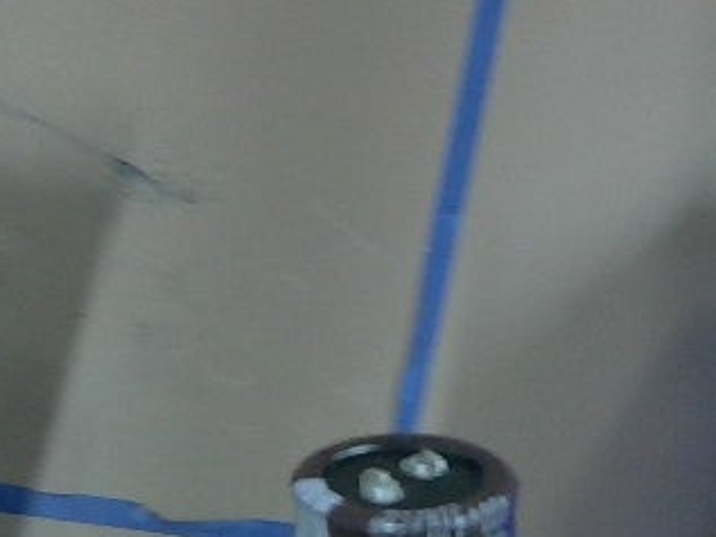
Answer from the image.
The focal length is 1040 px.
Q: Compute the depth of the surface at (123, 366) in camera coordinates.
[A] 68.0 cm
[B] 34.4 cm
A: [B]
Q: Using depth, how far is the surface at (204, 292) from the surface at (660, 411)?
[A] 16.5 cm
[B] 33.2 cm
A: [A]
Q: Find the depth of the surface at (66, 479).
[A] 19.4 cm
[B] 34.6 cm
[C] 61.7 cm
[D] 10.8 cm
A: [B]
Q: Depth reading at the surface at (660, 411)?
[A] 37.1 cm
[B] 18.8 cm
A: [A]
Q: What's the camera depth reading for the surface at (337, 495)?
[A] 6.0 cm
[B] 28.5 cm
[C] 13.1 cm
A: [C]
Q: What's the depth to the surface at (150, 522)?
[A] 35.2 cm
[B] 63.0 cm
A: [A]
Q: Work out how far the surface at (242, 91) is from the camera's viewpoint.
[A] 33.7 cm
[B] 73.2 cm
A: [A]
